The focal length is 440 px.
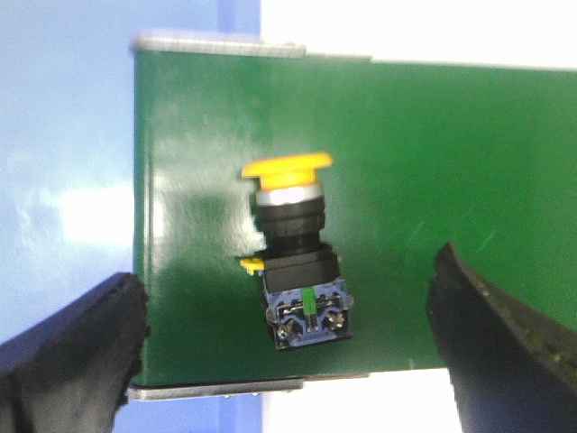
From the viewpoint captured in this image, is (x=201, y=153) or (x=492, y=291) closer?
(x=492, y=291)

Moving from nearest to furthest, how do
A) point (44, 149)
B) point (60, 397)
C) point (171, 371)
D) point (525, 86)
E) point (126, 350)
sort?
1. point (60, 397)
2. point (126, 350)
3. point (171, 371)
4. point (525, 86)
5. point (44, 149)

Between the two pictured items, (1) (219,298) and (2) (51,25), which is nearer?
(1) (219,298)

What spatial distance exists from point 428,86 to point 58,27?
0.677 feet

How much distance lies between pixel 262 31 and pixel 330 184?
0.11m

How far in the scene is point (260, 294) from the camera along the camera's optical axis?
7.97 inches

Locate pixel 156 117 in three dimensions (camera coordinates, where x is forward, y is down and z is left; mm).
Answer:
(197, -35, 59)

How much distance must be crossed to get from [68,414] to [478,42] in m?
0.29

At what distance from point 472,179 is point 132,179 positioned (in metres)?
0.19

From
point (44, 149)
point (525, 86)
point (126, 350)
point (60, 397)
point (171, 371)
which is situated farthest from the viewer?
point (44, 149)

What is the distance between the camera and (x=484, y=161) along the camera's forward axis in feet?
0.73

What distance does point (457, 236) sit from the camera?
0.720 feet

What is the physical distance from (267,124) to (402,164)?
6.9 centimetres

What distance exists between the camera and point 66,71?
9.98 inches

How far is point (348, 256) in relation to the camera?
21.0 cm

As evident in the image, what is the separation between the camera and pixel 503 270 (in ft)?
0.73

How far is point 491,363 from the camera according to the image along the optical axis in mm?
81

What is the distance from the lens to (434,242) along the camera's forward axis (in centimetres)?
21.8

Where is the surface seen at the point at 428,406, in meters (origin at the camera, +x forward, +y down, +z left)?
(0.286, 0.135, -0.089)

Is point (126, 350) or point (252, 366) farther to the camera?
point (252, 366)

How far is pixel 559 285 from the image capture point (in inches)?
8.97

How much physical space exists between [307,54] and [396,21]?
0.309ft

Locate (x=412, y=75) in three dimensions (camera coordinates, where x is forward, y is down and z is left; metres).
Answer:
(0.217, -0.059, -0.060)
